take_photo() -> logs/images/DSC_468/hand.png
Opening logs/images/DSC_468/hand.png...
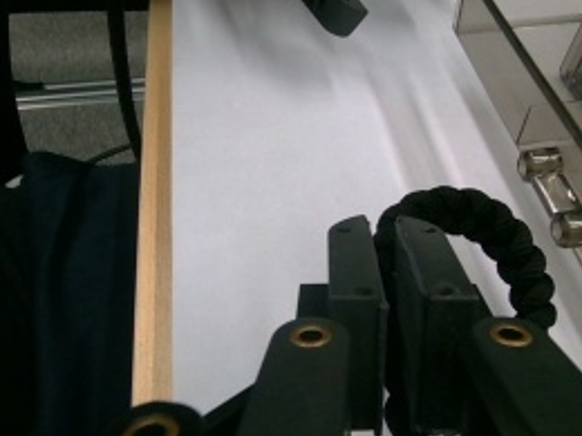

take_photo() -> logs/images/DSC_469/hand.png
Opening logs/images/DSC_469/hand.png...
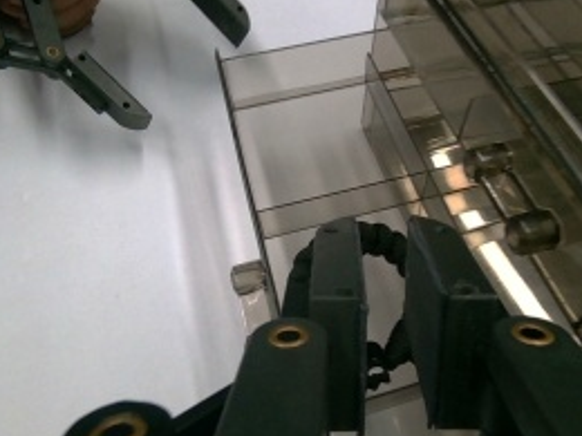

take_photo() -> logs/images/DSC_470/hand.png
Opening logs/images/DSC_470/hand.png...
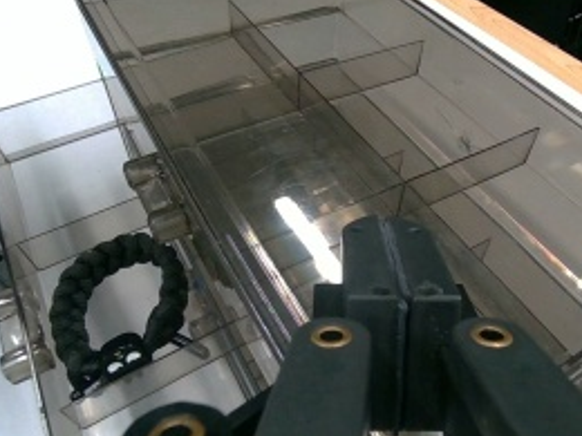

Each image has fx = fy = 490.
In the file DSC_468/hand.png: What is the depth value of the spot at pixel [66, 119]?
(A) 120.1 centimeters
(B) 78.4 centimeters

(A) 120.1 centimeters

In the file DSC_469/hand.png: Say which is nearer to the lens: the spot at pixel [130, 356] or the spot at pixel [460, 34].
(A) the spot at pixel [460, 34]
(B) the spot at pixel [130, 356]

(A) the spot at pixel [460, 34]

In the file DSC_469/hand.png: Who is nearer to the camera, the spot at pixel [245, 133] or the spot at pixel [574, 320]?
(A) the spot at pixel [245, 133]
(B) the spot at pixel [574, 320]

(B) the spot at pixel [574, 320]

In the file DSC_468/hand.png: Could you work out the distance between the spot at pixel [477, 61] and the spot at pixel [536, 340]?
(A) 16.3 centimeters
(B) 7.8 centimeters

(A) 16.3 centimeters

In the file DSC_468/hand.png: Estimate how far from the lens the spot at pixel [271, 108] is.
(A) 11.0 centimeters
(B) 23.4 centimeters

(B) 23.4 centimeters

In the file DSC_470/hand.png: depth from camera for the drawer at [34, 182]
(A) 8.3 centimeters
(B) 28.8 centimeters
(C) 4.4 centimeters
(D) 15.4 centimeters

(B) 28.8 centimeters

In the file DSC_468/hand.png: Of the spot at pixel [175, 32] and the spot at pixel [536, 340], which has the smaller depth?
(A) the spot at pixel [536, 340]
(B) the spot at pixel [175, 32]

(A) the spot at pixel [536, 340]

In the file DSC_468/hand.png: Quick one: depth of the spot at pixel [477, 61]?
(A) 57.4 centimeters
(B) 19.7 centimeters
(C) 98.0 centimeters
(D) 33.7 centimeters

(B) 19.7 centimeters

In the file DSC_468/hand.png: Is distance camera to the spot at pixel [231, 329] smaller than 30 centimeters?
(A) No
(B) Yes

(B) Yes

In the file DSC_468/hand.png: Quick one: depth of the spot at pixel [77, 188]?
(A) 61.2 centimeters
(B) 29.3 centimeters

(B) 29.3 centimeters

